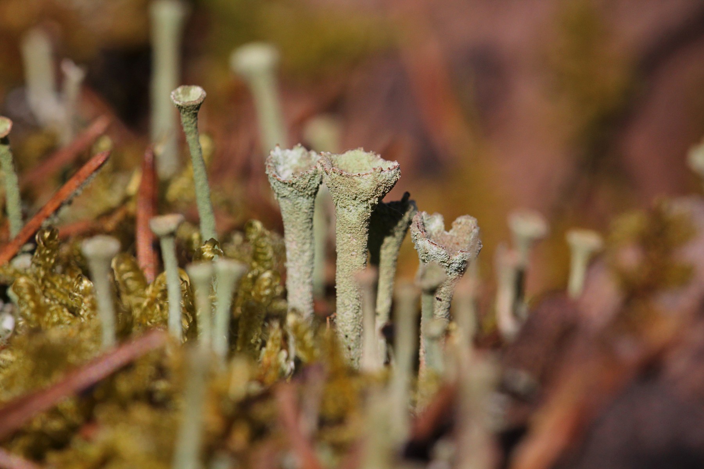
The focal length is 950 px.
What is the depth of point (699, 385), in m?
0.07
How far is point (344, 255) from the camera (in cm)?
7.8
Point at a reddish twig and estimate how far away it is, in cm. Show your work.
Location: (145, 217)
Edge pixels: (146, 280), (148, 149)
Size in the image = sqrt((148 - 146)^2 + (280 - 149)^2) = 131 px
Real size ≈ 1.3 cm
Depth = focal length * real size / size in the image = 950 * 1.3 / 131 = 9.4 cm
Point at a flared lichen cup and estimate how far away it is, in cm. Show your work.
Location: (351, 228)
Edge pixels: (351, 361), (360, 148)
Size in the image = sqrt((360 - 351)^2 + (361 - 148)^2) = 213 px
Real size ≈ 1.7 cm
Depth = focal length * real size / size in the image = 950 * 1.7 / 213 = 7.6 cm
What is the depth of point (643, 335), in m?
0.07
